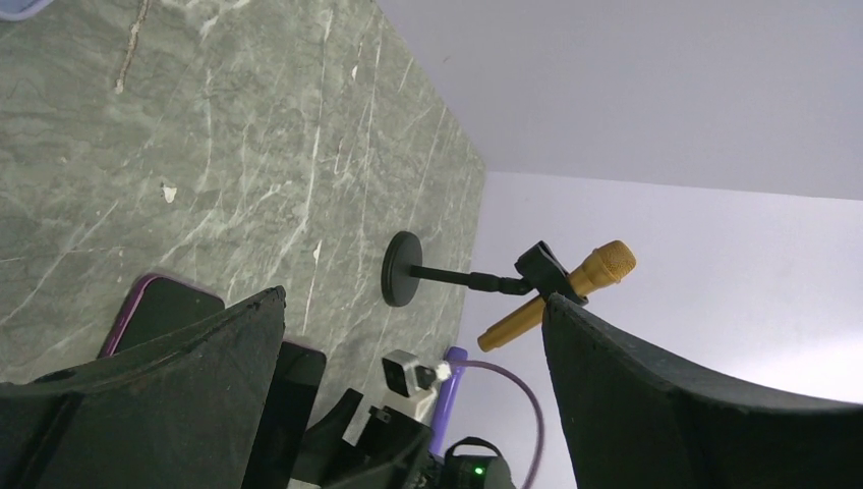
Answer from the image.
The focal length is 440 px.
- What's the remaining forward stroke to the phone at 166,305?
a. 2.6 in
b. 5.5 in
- a
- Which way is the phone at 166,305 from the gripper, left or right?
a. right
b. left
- b
